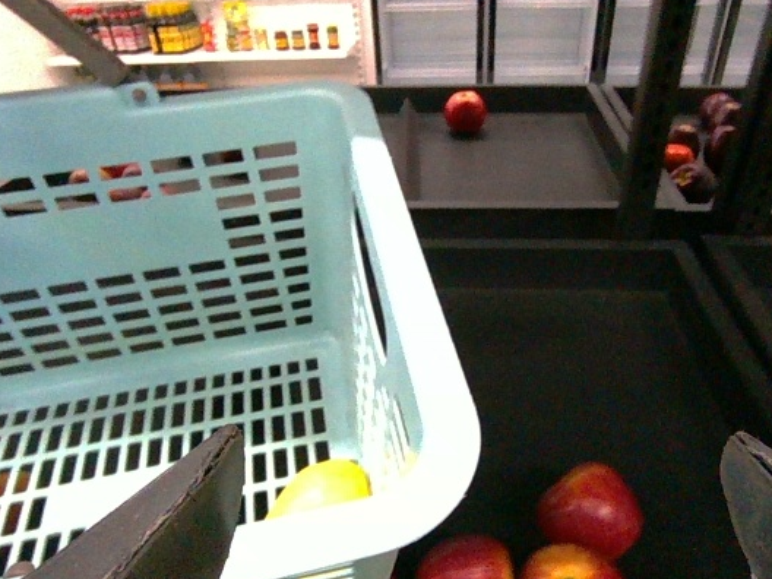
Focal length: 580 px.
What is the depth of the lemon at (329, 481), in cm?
35.8
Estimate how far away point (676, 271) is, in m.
0.82
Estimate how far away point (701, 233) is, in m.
0.89
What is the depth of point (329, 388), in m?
0.41
